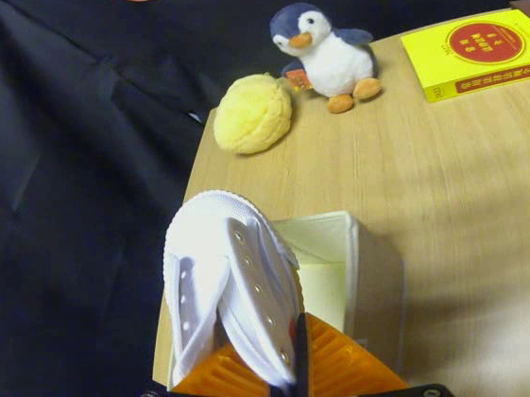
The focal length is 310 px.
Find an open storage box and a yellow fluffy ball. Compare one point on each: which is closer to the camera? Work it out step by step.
Open storage box: pixel (334, 263), depth ≈ 36.6 cm
Yellow fluffy ball: pixel (252, 113), depth ≈ 51.6 cm
Compare the depths: 36.6 < 51.6
Answer: open storage box
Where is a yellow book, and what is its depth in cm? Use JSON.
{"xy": [484, 53], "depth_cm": 36.8}
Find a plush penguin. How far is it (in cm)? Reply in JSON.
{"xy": [327, 58], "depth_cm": 45.9}
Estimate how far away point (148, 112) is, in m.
0.91
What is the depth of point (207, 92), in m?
0.95
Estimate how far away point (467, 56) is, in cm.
38.5
